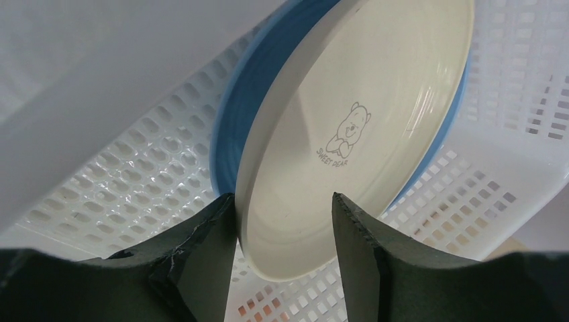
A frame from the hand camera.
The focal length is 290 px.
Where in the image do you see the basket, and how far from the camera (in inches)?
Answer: (134, 194), 6.9 inches
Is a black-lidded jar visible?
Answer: no
